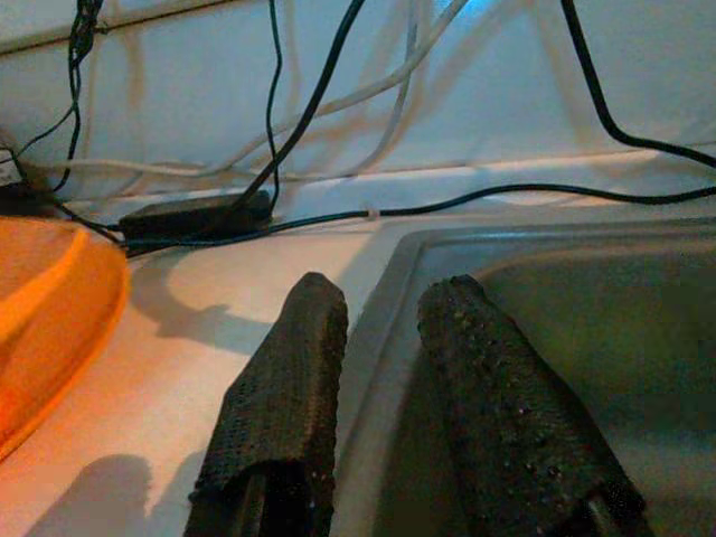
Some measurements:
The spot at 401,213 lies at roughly 39.3cm from the camera.
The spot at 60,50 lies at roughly 42.5cm from the camera.
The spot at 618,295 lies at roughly 28.6cm from the camera.
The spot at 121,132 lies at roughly 45.1cm from the camera.
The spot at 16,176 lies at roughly 46.1cm from the camera.
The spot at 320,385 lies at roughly 6.7cm from the camera.
